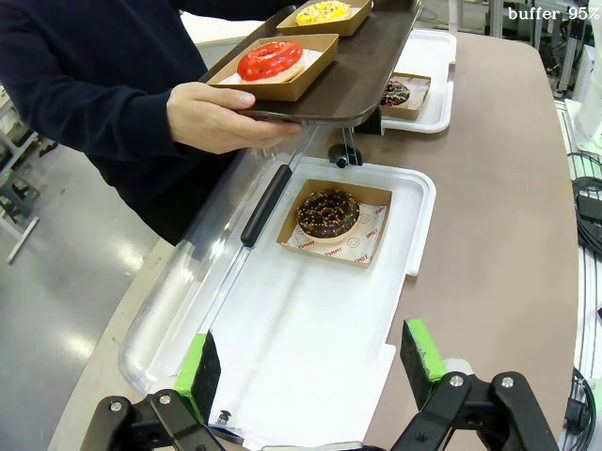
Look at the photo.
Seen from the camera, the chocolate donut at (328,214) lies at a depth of 49.5 cm.
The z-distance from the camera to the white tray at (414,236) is 45.5 cm.
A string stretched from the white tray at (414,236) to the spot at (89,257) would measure 214.8 cm.
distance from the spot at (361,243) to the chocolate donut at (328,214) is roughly 6.4 cm
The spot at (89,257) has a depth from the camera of 194.0 cm.
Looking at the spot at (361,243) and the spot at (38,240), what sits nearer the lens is the spot at (361,243).
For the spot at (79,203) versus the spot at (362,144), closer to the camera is the spot at (362,144).
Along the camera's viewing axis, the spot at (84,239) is 205.8 cm out.
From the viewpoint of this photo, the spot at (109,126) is 33.5 cm away.
